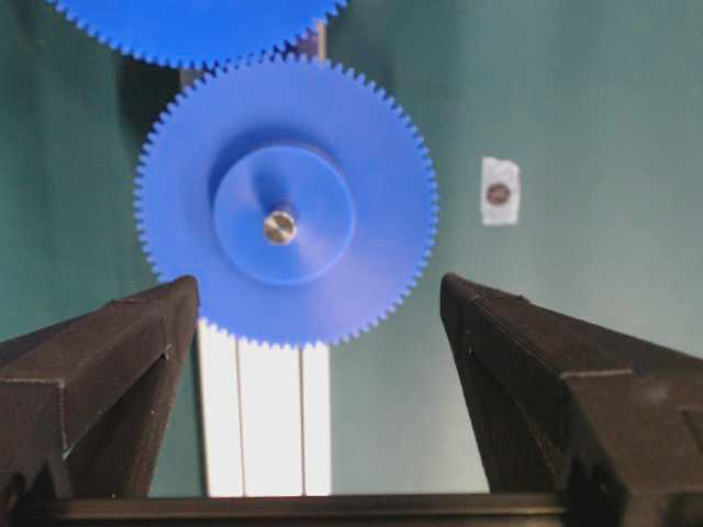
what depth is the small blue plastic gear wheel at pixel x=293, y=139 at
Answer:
Looks like 28.0 centimetres.
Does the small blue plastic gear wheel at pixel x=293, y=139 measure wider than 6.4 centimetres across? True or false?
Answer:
true
